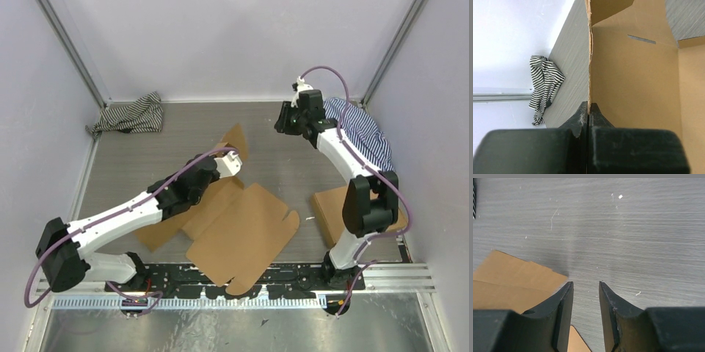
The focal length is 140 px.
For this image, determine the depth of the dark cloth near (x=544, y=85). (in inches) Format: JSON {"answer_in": 22.5}
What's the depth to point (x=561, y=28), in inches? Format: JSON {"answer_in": 22.4}
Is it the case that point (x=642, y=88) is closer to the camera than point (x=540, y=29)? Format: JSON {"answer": true}
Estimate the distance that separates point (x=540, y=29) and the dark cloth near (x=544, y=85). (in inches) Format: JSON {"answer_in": 8.7}
